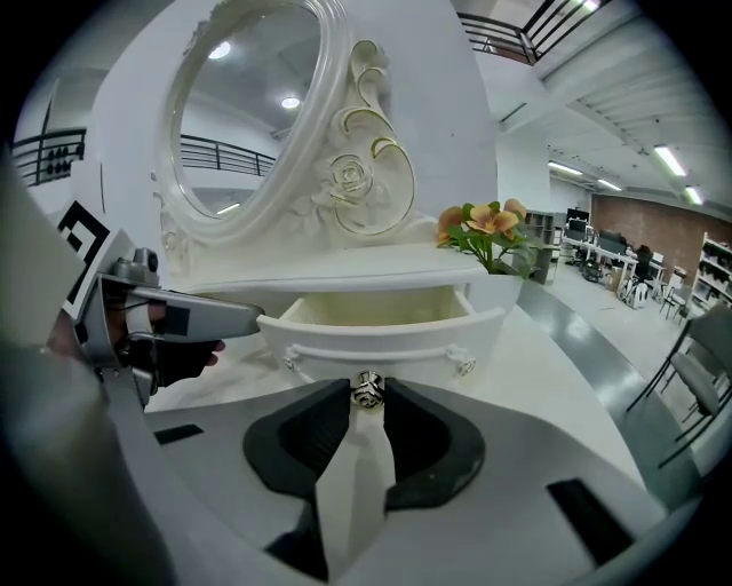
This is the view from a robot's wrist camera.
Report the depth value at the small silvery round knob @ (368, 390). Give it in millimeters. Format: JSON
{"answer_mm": 105}
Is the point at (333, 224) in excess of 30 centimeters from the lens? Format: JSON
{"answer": false}
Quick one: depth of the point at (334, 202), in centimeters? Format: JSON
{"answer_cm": 22.1}
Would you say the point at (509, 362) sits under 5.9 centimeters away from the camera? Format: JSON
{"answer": false}
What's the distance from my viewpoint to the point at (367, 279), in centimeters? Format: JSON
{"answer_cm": 12.6}
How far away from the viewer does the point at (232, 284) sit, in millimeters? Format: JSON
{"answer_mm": 170}
